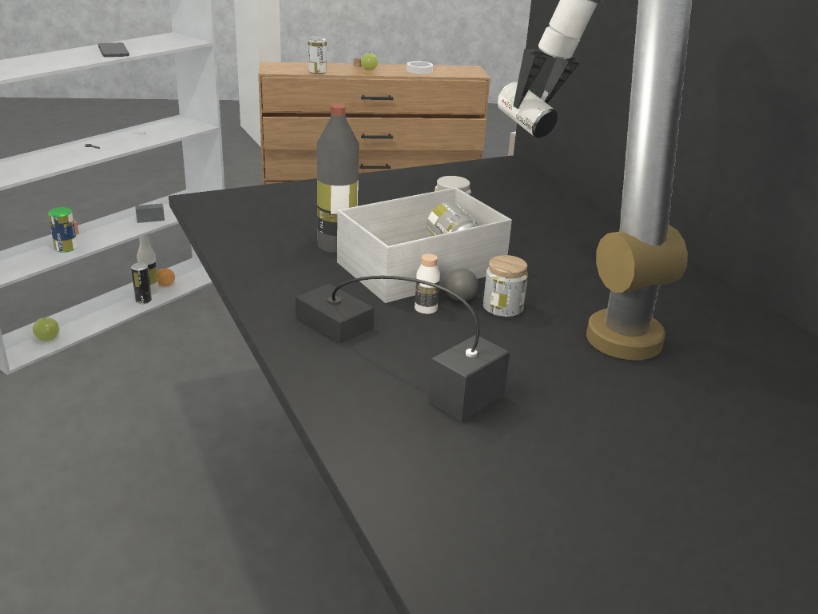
relative depth point <476, 190> wrt point <729, 327> (cm):
57
point <616, 320> camera depth (cm):
148
farther target (point <344, 253>, point <484, 356>):
point <344, 253>
the ball @ <462, 284> depth estimate (cm):
160
